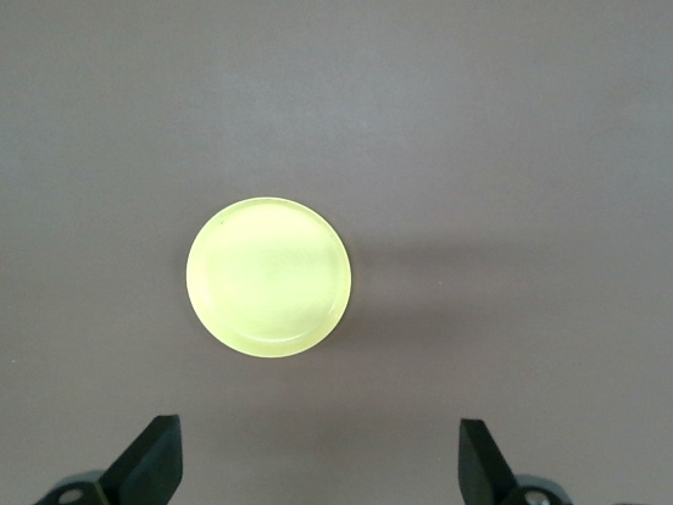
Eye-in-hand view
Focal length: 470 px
**How far is the spot at pixel <237, 322> to the yellow plate at <268, 277>? Report lengths in cm. A rough figure will do. Just the number.**
7

**Which is closest to the camera between the yellow plate at <268, 277> and the spot at pixel <140, 466>?**
spot at pixel <140, 466>

**I want to know how far the spot at pixel <348, 332> is from the camera. Report lengths in cm. A rough figure will do. Just the number.**
56

**What depth does the camera see the spot at pixel <237, 322> at? Report lengths in cm. A rough figure will do. Just the number.**
56

**Camera-to-spot at pixel <315, 229> range? Report lengths in cm. A rough figure will do. Just the number.**
54

